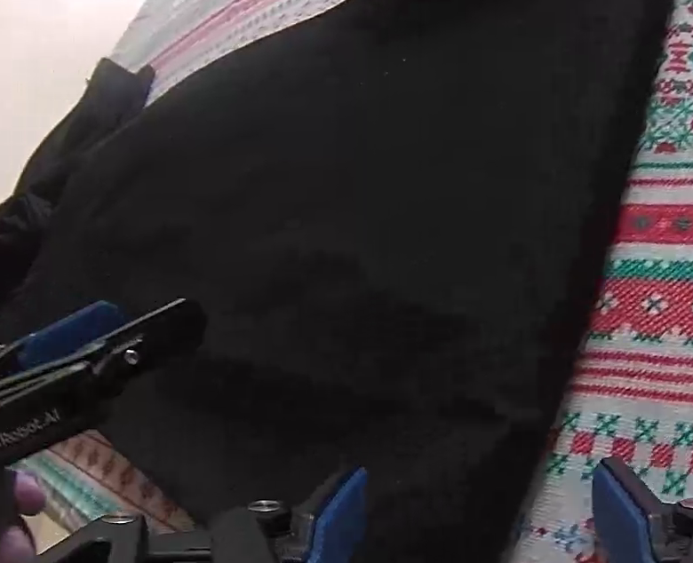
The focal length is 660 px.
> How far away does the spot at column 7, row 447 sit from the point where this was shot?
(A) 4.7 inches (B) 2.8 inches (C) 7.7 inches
C
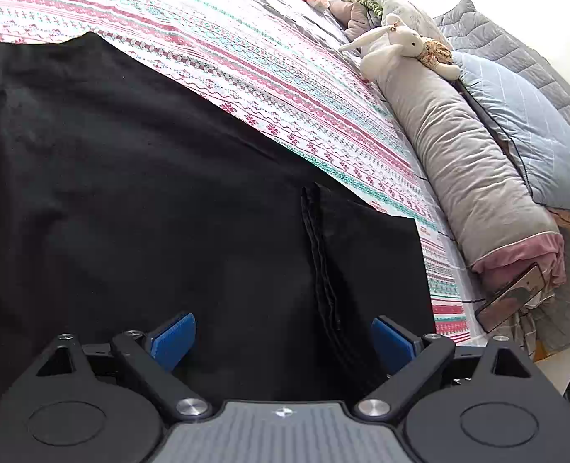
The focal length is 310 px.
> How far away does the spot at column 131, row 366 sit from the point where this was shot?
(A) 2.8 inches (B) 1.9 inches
A
